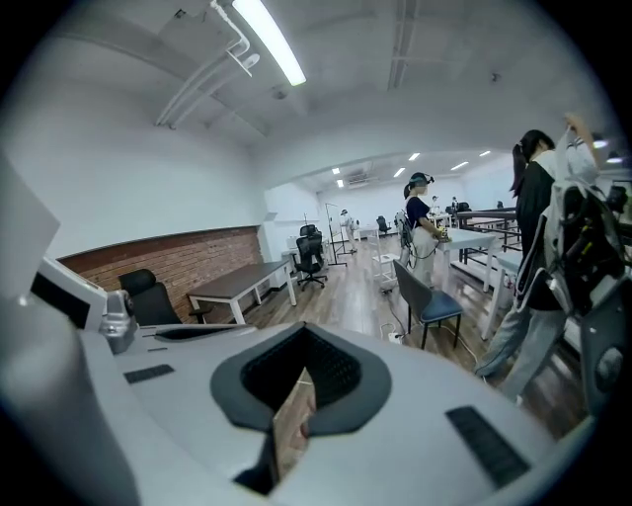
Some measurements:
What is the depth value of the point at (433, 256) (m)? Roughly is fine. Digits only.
1.4
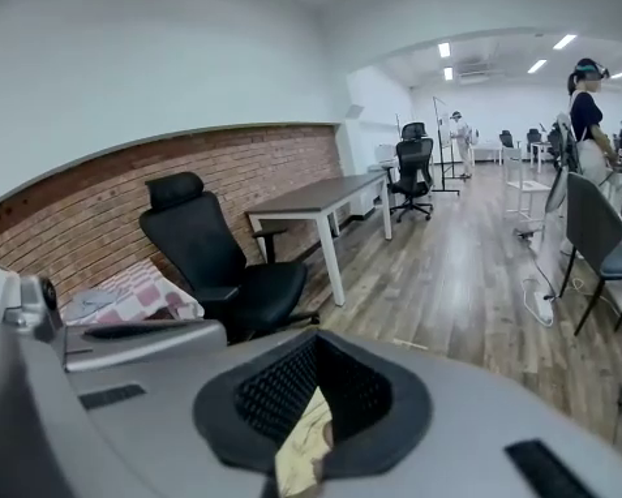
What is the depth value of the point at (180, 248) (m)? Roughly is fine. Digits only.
0.9
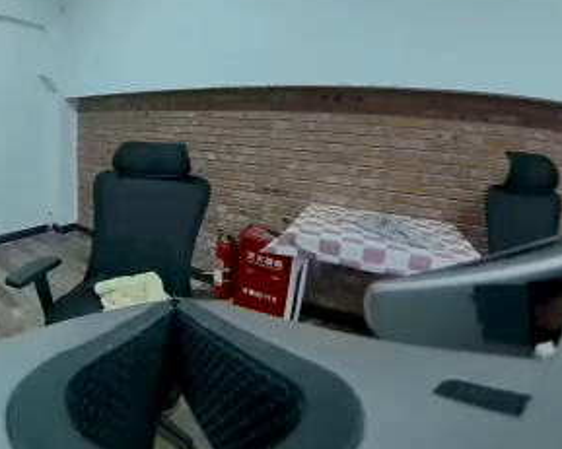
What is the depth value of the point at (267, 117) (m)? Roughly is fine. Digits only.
1.7
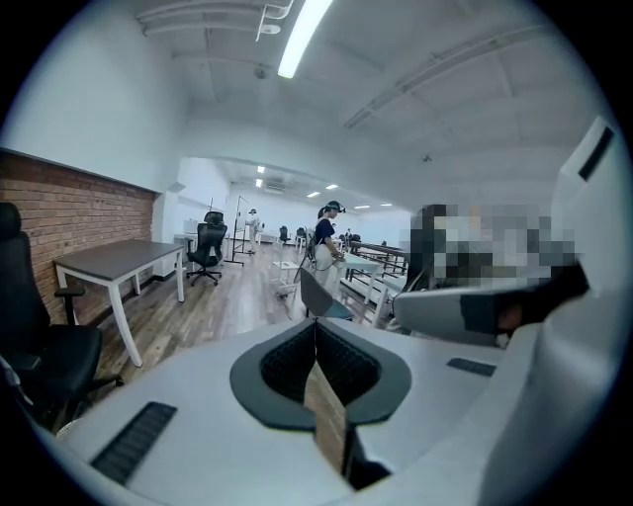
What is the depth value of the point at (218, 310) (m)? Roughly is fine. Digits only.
1.6
